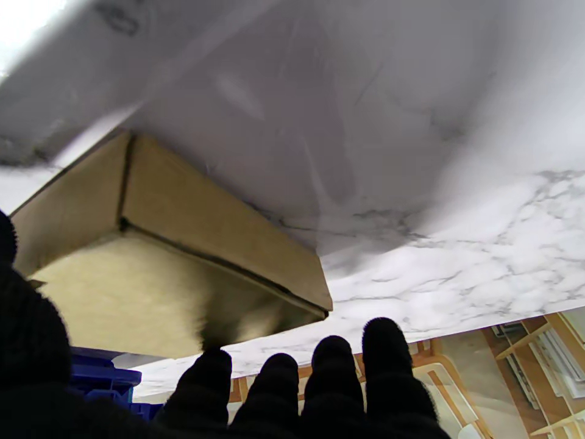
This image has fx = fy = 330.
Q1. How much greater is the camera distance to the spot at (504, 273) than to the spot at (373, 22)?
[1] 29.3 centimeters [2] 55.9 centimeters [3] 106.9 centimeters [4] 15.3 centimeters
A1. [4]

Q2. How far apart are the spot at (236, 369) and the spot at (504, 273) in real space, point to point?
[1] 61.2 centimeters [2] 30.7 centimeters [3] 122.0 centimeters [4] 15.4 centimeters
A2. [2]

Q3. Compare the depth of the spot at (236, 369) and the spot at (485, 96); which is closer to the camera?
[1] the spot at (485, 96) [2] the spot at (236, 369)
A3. [1]

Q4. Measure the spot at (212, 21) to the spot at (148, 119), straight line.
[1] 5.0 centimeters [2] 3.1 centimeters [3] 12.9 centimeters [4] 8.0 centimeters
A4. [2]

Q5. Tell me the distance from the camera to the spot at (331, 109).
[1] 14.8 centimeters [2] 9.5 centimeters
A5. [2]

